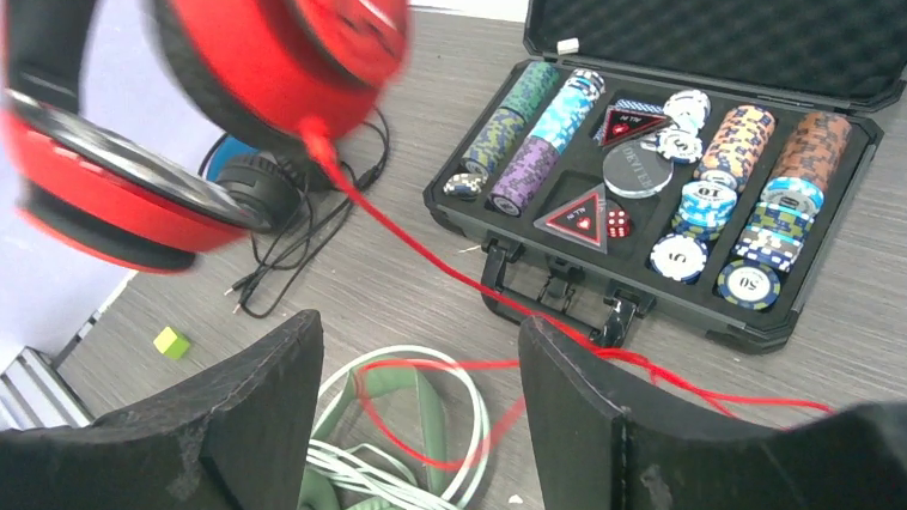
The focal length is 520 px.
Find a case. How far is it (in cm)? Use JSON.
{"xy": [796, 42], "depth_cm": 43.1}
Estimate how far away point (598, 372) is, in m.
0.097
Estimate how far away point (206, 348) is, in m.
0.598
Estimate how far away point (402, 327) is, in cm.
52.1
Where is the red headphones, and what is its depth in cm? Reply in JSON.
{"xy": [281, 41], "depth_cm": 13.5}
